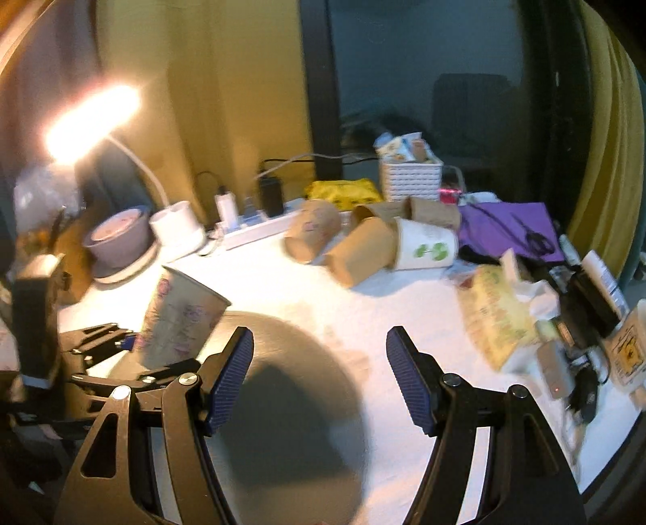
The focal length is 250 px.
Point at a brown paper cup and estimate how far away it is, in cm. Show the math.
Pixel: (315, 226)
Endpoints: (288, 253), (333, 204)
Span in pixels = √((333 − 288)² + (253 − 204)²) = 67 px
Actual span ≈ 10.0 cm
Depth = focal length × actual span ÷ span in pixels = 250 × 10.0 ÷ 67 = 37.3 cm
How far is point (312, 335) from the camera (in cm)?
26.2
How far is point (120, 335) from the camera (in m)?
0.168
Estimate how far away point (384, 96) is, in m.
0.477
